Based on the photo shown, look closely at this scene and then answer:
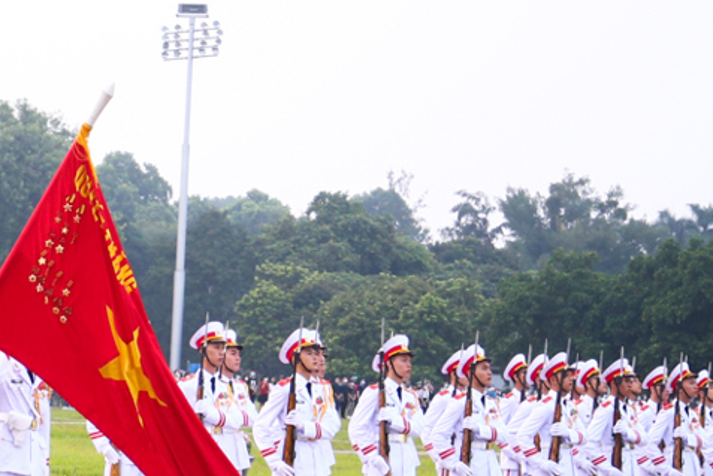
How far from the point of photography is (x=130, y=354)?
28.1ft

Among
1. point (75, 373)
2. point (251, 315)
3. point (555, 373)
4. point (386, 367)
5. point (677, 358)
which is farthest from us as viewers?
point (251, 315)

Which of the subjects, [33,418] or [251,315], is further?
[251,315]

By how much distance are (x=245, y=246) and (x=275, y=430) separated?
6336 centimetres

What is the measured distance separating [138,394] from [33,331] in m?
0.72

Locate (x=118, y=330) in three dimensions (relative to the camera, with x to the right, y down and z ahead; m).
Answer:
(-1.38, 0.53, 8.59)

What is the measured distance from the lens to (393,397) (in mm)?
11595

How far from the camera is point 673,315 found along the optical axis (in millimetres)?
54129

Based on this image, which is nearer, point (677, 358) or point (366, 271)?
point (677, 358)

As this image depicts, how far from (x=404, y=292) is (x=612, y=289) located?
8625 millimetres

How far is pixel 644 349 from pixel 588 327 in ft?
9.99

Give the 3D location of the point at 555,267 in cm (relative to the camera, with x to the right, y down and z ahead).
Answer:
(776, 116, 5966)

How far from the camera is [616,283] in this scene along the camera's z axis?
57.9m

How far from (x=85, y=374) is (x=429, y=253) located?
2724 inches

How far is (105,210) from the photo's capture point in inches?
346

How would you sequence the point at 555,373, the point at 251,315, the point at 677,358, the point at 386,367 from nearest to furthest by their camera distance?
the point at 386,367
the point at 555,373
the point at 677,358
the point at 251,315

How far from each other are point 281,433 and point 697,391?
19.9ft

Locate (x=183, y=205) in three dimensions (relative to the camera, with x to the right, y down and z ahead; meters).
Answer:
(-4.28, -0.80, 36.73)

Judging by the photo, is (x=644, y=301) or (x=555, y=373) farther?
(x=644, y=301)

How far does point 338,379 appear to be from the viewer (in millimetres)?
59532

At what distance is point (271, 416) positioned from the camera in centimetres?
1118

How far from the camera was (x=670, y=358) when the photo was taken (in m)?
54.4

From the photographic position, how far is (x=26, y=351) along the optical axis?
8233mm
